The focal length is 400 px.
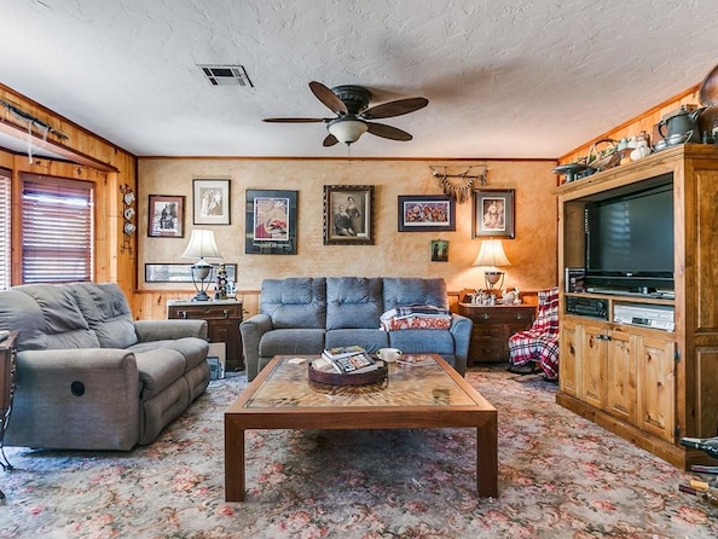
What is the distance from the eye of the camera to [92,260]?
175 inches

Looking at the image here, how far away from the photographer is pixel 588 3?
199 centimetres

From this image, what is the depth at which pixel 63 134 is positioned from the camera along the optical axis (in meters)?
3.62

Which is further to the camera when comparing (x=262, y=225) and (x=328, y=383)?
(x=262, y=225)

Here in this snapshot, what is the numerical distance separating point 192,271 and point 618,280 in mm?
4052

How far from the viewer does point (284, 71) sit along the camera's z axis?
2755mm

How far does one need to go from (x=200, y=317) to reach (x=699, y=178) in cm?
419

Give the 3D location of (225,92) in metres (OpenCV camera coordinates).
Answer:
(-1.02, -1.35, 3.09)

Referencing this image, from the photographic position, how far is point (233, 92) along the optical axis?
10.1ft

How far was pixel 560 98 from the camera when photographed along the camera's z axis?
3.15 m

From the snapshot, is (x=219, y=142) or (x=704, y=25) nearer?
(x=704, y=25)

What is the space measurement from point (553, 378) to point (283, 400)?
2860 millimetres

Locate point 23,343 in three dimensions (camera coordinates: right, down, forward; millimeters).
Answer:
(-1989, 440, 2437)

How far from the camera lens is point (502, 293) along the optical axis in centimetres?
493

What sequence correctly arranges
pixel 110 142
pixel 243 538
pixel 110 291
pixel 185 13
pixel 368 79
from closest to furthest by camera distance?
pixel 243 538
pixel 185 13
pixel 368 79
pixel 110 291
pixel 110 142

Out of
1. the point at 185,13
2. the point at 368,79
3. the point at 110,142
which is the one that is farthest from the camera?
the point at 110,142

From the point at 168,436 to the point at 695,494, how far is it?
289cm

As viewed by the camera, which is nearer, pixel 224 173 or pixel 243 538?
pixel 243 538

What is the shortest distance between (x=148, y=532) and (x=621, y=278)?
3.12 m

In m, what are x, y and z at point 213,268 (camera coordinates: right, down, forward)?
(-1.76, -0.01, 4.92)

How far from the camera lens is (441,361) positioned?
2.86m

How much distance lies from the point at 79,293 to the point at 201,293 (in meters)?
1.42

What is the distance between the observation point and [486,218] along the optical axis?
495cm
